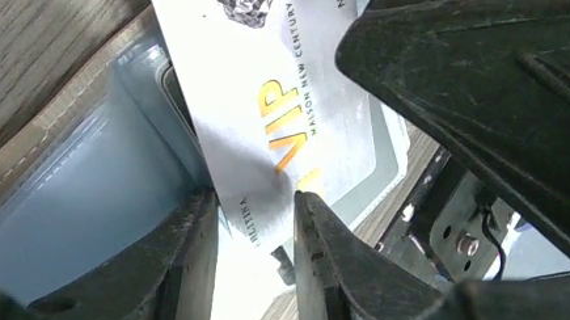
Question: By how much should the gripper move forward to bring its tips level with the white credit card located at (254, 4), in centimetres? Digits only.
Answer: 2.0

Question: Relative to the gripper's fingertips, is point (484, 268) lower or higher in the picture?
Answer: lower

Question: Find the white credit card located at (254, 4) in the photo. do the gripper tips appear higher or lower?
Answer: lower

